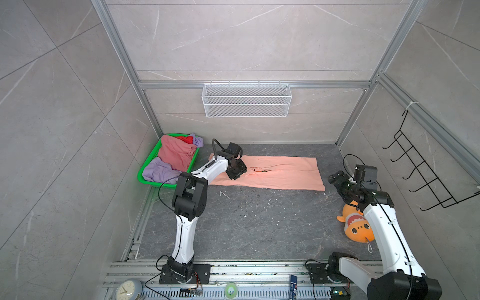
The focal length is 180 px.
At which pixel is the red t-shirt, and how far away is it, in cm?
(189, 139), 107.7 cm
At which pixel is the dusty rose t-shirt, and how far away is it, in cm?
(178, 153), 107.0 cm
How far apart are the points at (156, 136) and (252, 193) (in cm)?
71.6
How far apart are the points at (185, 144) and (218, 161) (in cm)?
44.6
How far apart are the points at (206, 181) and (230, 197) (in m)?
0.439
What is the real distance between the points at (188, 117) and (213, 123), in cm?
15.3
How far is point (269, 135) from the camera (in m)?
1.206
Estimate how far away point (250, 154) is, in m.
1.179
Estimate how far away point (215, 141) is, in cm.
89.5
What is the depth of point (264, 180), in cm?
104.0
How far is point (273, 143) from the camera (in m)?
1.237
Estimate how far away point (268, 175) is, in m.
1.058
